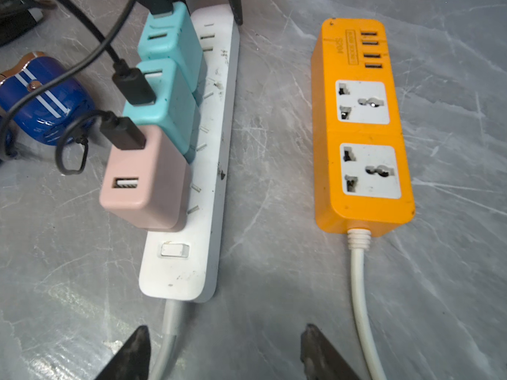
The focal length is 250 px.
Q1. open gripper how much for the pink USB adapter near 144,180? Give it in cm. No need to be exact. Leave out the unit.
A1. 4

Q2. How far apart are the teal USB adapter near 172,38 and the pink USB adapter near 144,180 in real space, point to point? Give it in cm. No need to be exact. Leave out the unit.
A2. 9

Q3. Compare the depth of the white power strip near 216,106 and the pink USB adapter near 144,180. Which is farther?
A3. white power strip

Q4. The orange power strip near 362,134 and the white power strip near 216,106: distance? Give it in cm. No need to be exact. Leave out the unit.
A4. 10

